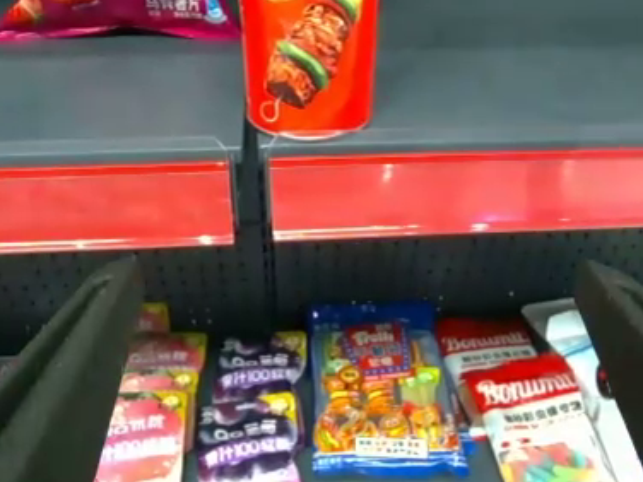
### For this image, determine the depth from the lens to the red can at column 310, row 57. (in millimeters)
~247 mm.

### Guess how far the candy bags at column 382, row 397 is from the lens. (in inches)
~25 in.

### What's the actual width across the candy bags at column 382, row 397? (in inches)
~6 in.

